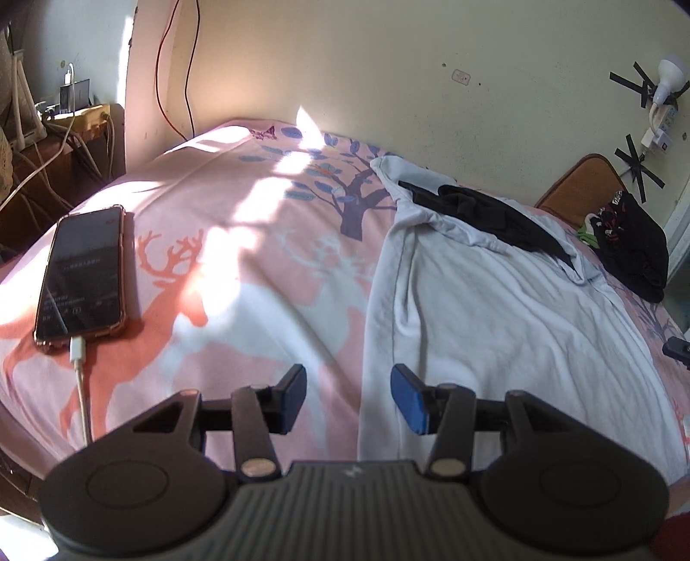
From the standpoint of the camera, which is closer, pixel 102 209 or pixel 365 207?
pixel 102 209

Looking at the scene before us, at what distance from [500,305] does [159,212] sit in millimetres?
346

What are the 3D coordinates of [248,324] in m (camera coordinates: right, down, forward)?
(-0.069, 0.018, 0.206)

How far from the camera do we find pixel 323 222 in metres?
0.323

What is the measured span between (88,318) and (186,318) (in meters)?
0.073

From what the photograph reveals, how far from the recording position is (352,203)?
0.374m

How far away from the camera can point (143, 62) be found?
1.220 feet

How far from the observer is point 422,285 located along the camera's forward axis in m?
0.282

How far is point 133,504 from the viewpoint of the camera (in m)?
0.040

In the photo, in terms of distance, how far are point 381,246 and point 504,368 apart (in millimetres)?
165

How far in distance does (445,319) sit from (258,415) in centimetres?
20.2

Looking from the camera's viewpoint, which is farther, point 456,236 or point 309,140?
point 309,140

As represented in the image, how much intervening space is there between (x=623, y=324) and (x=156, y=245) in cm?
57.0

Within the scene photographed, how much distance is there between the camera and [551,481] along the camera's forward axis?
4.8 centimetres

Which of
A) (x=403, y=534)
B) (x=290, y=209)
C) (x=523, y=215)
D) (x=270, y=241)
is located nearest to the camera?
(x=403, y=534)

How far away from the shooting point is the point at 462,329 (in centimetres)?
25.1

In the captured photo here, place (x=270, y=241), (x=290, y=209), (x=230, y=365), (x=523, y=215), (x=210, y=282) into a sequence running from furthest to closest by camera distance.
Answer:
(x=523, y=215)
(x=290, y=209)
(x=270, y=241)
(x=210, y=282)
(x=230, y=365)

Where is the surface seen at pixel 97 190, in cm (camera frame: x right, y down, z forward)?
(-46.4, -19.5, 42.3)

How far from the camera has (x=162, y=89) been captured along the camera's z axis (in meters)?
0.467

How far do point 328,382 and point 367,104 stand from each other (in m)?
0.538

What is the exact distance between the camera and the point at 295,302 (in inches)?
9.12

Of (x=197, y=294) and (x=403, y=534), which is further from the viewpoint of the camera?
(x=197, y=294)

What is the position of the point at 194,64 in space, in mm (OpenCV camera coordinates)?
(-316, -467, 460)
